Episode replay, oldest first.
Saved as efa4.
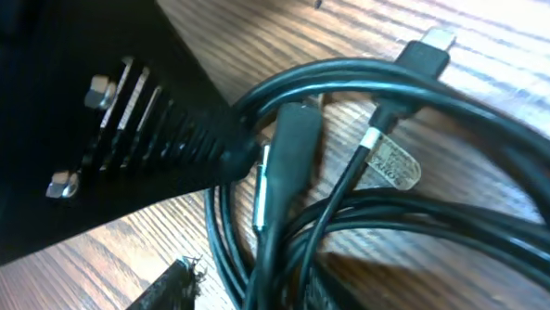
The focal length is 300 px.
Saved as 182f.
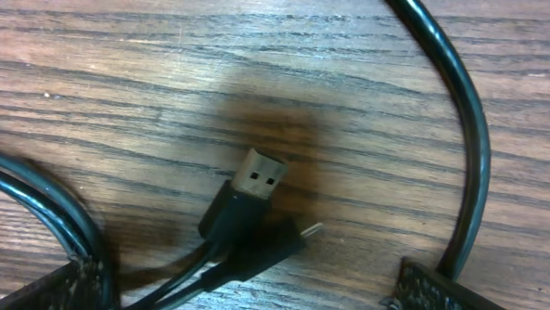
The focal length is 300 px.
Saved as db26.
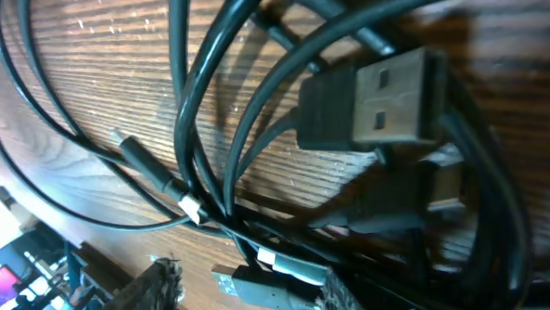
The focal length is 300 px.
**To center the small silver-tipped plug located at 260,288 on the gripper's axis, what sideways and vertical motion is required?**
right: 2 millimetres; down: 27 millimetres

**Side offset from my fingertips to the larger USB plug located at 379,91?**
right: 23 millimetres

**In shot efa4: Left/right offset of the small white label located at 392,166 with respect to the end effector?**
right: 43 millimetres

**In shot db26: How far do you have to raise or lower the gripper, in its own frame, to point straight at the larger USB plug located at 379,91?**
up: 61 millimetres

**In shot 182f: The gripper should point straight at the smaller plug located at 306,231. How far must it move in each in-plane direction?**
right: 17 millimetres; up: 11 millimetres

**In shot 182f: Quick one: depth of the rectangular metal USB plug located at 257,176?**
approximately 89 millimetres

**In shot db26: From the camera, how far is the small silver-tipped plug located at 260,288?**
approximately 125 millimetres

